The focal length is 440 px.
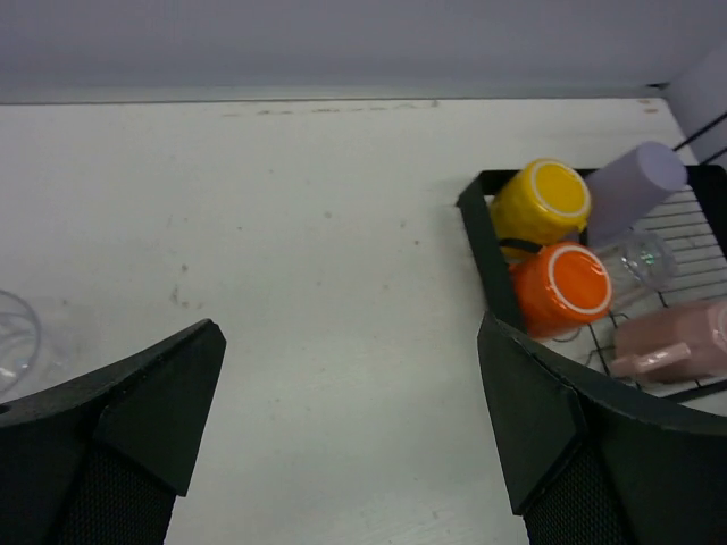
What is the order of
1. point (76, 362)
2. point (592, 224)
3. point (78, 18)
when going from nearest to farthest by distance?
point (76, 362) → point (78, 18) → point (592, 224)

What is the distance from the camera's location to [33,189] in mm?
429

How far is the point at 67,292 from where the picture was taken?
15.92 inches

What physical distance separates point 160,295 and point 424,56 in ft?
1.440

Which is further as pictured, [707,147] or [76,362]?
[707,147]

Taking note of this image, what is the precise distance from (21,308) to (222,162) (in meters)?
0.236

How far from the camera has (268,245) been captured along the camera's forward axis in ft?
1.549

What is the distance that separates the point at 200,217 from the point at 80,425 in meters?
0.416

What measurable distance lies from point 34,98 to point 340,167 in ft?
1.099

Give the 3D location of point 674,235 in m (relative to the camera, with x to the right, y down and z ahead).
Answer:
(0.435, -0.058, 0.628)

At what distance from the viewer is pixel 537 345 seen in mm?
113

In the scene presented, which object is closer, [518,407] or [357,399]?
[518,407]

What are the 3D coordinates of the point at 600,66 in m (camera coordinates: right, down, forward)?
(0.362, -0.329, 0.689)

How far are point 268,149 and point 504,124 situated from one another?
0.338 m

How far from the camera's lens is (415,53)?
572 mm

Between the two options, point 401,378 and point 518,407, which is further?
point 401,378

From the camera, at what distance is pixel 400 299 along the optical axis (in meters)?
0.491

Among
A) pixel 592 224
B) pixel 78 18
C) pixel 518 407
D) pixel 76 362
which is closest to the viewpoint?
pixel 518 407

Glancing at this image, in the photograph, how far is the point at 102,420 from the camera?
3.23 inches

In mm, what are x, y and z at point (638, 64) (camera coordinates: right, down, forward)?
(434, -342, 707)

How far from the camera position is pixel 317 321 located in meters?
0.457

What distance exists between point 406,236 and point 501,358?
40.2 cm

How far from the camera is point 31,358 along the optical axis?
379mm
